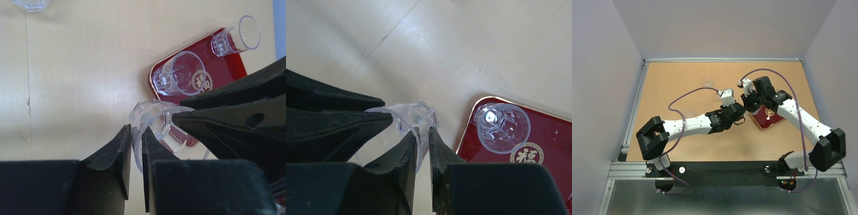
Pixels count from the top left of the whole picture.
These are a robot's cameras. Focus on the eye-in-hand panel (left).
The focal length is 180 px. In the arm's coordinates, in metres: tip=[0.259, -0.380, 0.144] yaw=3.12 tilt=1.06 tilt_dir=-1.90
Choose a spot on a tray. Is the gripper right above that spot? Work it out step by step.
Tray: pixel (225, 72)
Where the gripper would land: (137, 129)
Error right in the picture ≈ 0.278 m
Error up in the picture ≈ 0.121 m
Picture right, in the arm's axes = (cos(yaw), sin(yaw)) = (cos(3.12), sin(3.12)) = (-1.000, 0.022)
Picture up, in the arm's axes = (-sin(yaw), cos(yaw)) = (-0.022, -1.000)
Move = error right × picture right + error up × picture up = 0.278 × (-1.000, 0.022) + 0.121 × (-0.022, -1.000) = (-0.281, -0.115) m
Goal = tip + move = (0.259, -0.380) + (-0.281, -0.115) = (-0.022, -0.495) m
Distance to move = √((-0.281)² + (-0.115)²) = 0.304 m
Lined up (within 0.02 m)? 0.304 ≥ 0.02, so no
